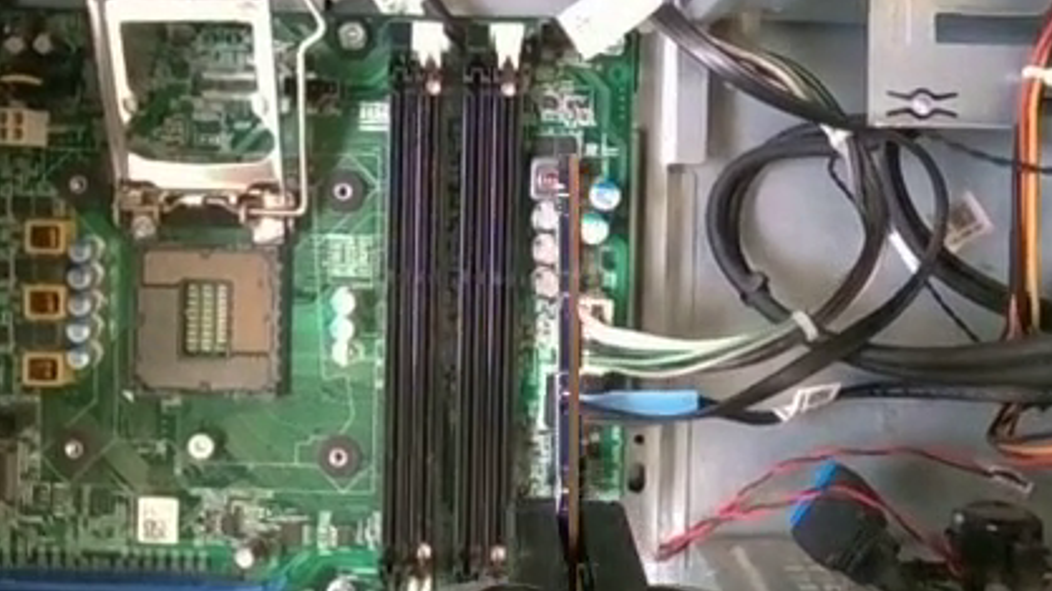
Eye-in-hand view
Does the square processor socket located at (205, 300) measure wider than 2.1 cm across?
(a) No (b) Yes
(b) Yes
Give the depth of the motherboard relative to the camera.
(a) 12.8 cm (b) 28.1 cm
(b) 28.1 cm
